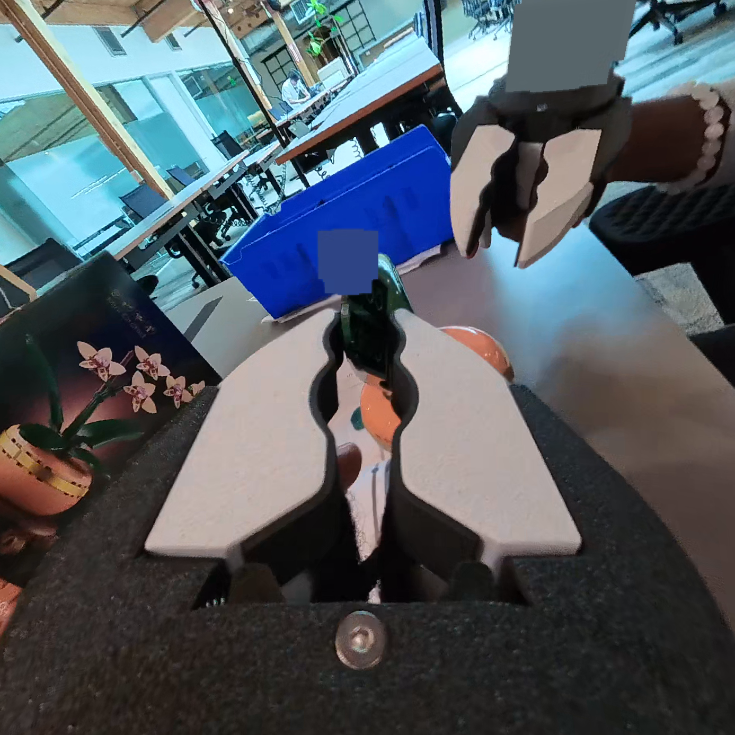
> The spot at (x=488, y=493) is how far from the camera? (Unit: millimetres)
72
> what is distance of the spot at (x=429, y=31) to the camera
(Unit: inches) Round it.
85
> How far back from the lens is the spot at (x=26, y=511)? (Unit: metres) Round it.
0.25
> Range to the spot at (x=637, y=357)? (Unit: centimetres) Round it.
25
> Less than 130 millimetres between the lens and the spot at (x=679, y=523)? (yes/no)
no
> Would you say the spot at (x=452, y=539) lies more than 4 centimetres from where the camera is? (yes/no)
yes
